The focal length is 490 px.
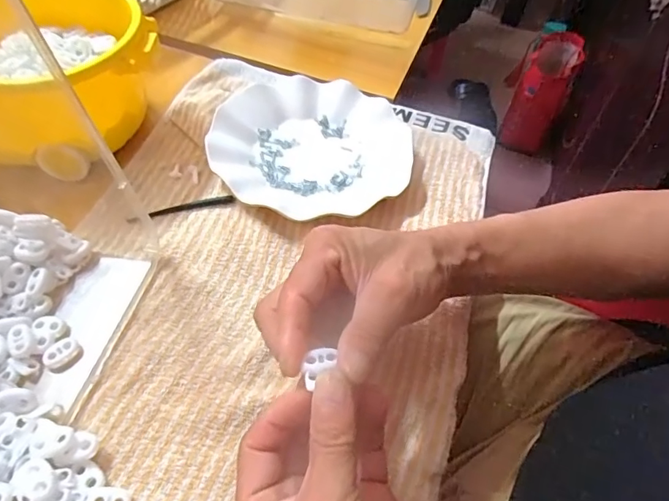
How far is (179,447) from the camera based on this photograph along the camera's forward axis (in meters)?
0.299

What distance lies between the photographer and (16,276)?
33.9cm

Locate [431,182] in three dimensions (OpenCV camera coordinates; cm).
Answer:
(9.1, -6.4, 45.4)

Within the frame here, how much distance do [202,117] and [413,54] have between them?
0.939 feet

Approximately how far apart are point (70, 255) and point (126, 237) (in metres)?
0.041

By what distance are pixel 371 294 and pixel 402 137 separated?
23.9 cm

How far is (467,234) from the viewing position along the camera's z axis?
31.3cm

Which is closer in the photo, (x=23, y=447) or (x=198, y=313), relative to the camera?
(x=23, y=447)

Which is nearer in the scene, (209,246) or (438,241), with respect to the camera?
(438,241)

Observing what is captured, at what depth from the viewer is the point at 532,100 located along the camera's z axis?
3.791 ft

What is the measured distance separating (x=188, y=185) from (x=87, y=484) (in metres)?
0.237

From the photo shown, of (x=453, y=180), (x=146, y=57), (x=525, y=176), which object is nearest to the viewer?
(x=146, y=57)

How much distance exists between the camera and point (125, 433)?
11.84 inches

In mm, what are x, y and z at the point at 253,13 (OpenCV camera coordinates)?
(-102, -300, 602)

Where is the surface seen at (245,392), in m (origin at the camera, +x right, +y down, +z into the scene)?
(-0.058, 0.092, 0.319)

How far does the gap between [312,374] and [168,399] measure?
0.121 meters

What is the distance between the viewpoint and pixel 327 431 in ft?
0.739

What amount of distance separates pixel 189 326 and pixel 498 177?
1071mm

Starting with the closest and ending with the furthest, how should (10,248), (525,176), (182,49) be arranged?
(10,248), (182,49), (525,176)

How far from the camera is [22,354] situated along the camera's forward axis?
1.022ft

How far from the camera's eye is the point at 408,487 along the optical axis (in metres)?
0.293

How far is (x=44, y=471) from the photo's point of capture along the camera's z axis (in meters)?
0.269

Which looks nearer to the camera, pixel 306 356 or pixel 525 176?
pixel 306 356
